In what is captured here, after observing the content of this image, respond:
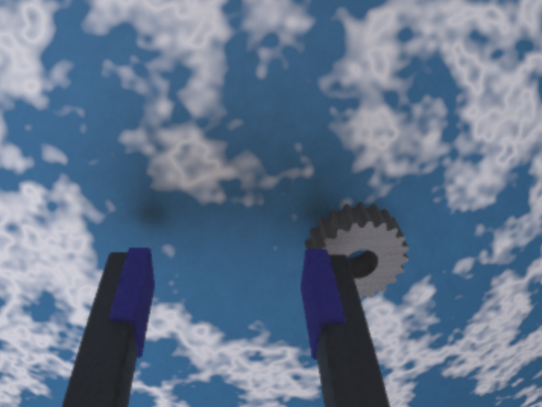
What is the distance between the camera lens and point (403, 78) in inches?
5.54

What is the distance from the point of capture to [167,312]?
184 mm

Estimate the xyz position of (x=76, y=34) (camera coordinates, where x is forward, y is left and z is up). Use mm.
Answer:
(122, 56, 50)

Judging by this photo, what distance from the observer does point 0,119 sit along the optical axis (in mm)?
132

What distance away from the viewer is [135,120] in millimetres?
139

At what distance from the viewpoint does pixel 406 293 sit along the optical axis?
0.19 meters

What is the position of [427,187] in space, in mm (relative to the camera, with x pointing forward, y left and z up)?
(164, -57, 6)

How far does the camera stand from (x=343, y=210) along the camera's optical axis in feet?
0.54

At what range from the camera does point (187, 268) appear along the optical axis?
172 mm

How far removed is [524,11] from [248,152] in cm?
10.5

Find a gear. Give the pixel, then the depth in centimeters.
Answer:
(363, 234), 15.7 centimeters

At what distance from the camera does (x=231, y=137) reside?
0.15 m
